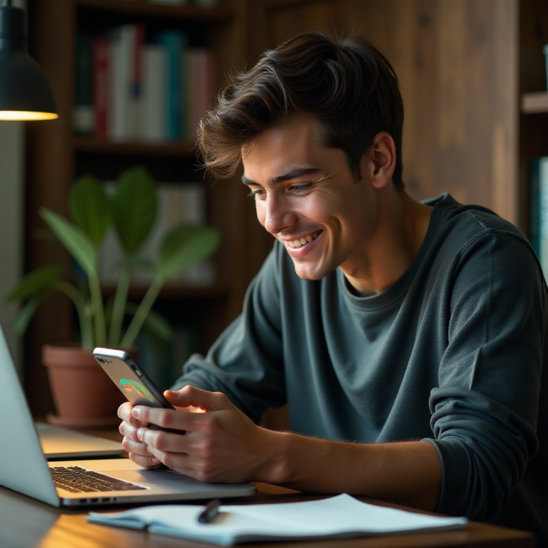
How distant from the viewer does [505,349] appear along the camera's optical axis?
1.22m

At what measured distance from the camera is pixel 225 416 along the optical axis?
107 cm

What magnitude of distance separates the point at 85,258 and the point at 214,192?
32.7 inches

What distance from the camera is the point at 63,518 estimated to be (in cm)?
95

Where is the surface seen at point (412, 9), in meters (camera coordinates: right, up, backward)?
(0.38, 0.72, -2.48)

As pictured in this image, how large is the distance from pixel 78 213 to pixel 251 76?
0.95 metres

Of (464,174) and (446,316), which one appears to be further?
(464,174)

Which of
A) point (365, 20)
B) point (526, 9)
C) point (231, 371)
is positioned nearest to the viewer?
point (231, 371)

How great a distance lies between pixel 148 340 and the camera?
2.84 m

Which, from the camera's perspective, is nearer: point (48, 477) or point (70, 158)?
point (48, 477)

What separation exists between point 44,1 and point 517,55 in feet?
4.50

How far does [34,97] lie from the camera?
1.60 metres

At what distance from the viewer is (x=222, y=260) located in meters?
2.96

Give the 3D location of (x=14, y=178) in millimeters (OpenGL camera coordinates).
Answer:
(-738, 271, -2574)

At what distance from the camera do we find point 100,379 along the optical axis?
1913 millimetres

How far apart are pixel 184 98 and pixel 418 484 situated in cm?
200

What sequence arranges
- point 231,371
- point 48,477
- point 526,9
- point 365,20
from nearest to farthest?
point 48,477, point 231,371, point 526,9, point 365,20

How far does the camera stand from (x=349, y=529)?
857 mm

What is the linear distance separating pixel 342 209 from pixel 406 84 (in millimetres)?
1149

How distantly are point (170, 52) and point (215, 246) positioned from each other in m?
0.73

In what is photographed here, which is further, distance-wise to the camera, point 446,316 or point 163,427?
point 446,316

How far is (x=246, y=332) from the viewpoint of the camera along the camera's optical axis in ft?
5.77

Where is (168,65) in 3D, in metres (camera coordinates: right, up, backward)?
(-0.33, 0.65, -2.83)
